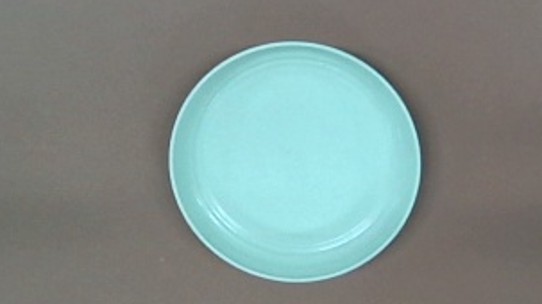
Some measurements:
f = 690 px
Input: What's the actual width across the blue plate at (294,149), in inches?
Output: I'd estimate 7.8 inches.
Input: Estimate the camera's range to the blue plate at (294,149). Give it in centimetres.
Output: 56.8 centimetres or so.
